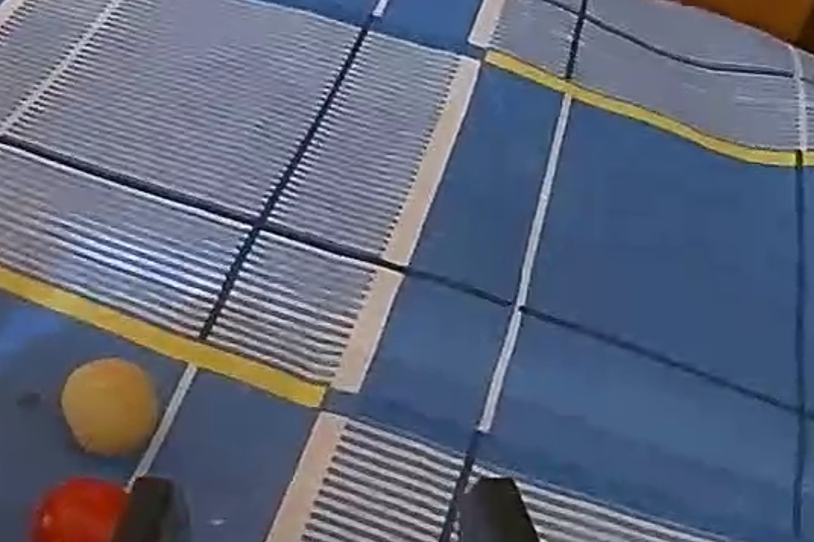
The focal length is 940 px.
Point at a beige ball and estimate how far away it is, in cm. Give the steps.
Location: (110, 397)
Endpoints: (110, 359), (110, 457)
Apparent size = 457 - 359 = 98 px
True size: about 2.4 cm
Distance = focal length * true size / apparent size = 940 * 2.4 / 98 = 23.0 cm
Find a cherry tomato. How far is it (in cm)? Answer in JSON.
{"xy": [76, 519], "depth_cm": 19.6}
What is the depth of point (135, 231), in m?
0.273
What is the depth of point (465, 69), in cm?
33.5
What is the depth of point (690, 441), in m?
0.243
